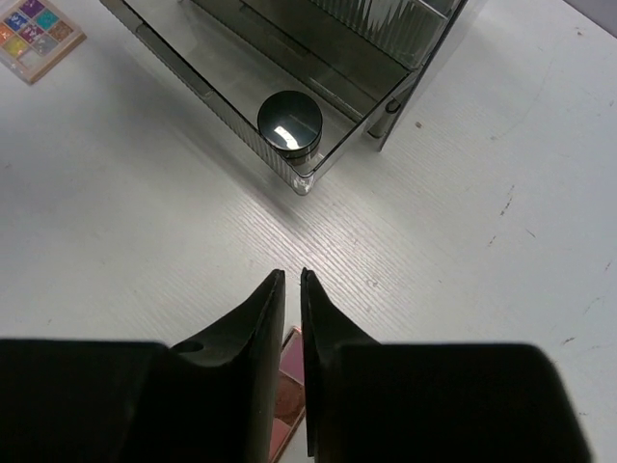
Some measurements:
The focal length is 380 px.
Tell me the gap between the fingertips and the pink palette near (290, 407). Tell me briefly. 19.2 cm in a straight line.
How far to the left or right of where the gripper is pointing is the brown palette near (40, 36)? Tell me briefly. Just about 24.9 cm left.
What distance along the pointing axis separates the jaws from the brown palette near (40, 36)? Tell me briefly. Close to 28.7 cm.
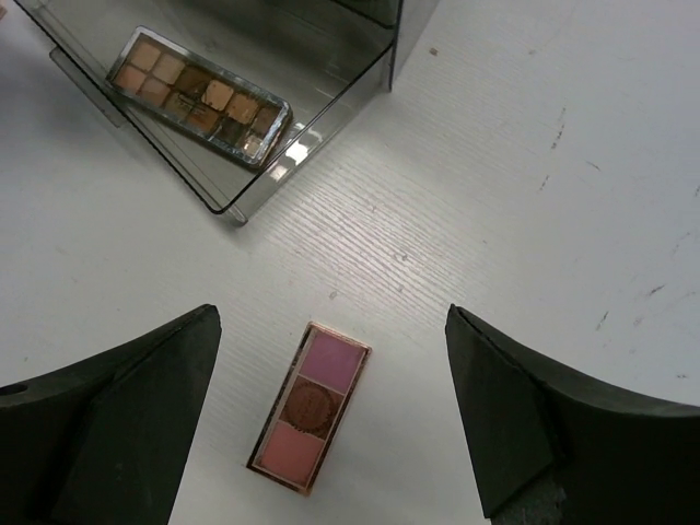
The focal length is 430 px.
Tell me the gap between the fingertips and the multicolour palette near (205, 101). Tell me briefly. 23.1 cm in a straight line.
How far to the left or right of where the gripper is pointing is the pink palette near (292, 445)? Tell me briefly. Just about 3.2 cm left.
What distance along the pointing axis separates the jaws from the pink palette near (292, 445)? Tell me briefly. Close to 0.6 cm.
